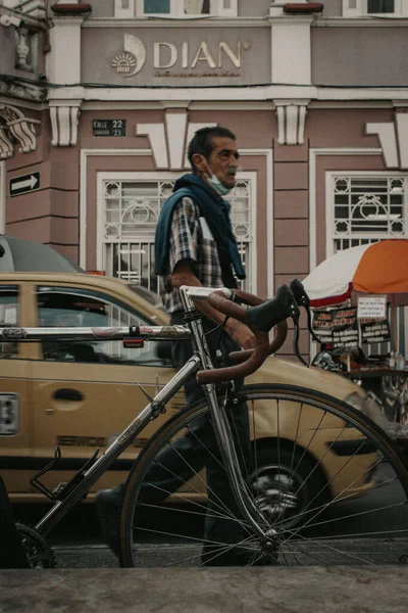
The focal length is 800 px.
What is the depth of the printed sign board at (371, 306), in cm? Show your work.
Endpoints: (356, 308), (386, 308)
Physical size ~ 37.4 cm
Apparent size = 386 - 356 = 30 px
Depth = focal length * physical size / apparent size = 800 * 37.4 / 30 = 997.3 cm
